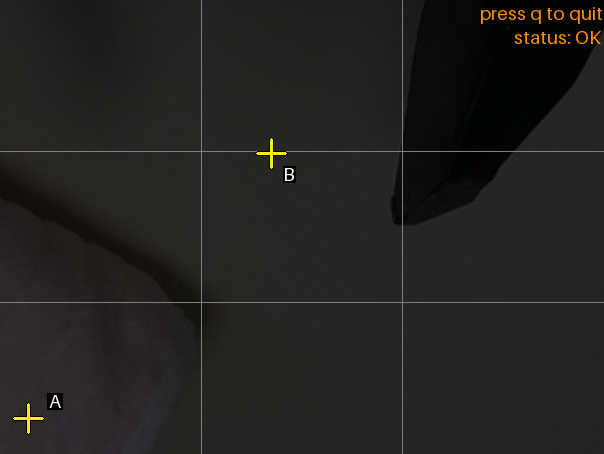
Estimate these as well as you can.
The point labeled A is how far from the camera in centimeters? 18.2
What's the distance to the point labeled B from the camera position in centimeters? 17.5
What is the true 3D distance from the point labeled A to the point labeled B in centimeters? 9.5
